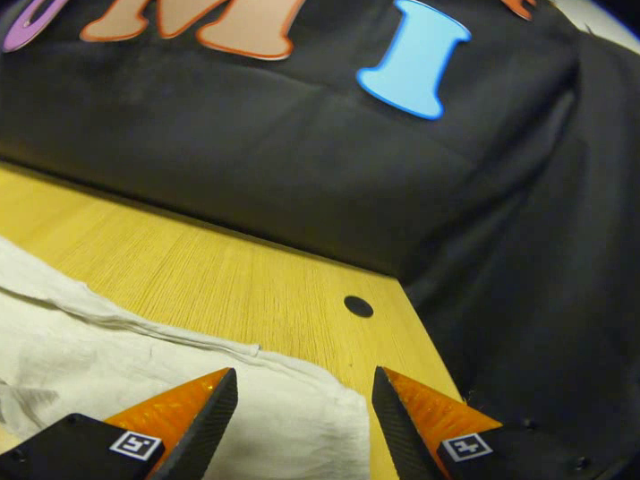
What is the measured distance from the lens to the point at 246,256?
1.543 feet

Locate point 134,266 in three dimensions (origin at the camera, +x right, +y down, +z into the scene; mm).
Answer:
(-246, 37, 322)

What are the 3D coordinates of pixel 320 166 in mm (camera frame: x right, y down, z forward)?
(1, -136, 451)

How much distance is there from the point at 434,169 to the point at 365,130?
0.538 feet

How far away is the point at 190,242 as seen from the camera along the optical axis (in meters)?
0.432

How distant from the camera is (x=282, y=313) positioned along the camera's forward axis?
38.2 cm

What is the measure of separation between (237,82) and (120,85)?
0.188 metres

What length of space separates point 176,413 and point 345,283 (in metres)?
0.468

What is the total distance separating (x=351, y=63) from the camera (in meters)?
0.367

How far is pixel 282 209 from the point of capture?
48.6 centimetres

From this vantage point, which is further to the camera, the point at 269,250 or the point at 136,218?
the point at 269,250

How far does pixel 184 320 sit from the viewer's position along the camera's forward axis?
0.948ft

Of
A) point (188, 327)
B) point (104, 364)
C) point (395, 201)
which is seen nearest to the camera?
point (104, 364)

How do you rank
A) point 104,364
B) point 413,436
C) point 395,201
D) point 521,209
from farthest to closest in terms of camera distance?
point 521,209, point 395,201, point 104,364, point 413,436

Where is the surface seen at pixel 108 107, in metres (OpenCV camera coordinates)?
(-0.322, -0.243, 0.308)

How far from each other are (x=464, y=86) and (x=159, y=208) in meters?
0.638

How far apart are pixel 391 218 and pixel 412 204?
5.1cm

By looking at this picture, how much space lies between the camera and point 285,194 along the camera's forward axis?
0.469m

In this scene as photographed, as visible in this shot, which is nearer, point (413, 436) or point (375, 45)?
point (413, 436)

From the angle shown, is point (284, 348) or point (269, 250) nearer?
point (284, 348)

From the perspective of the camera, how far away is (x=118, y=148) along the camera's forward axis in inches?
14.01

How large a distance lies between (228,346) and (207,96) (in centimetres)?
38.3

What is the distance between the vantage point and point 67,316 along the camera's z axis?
19.7 cm
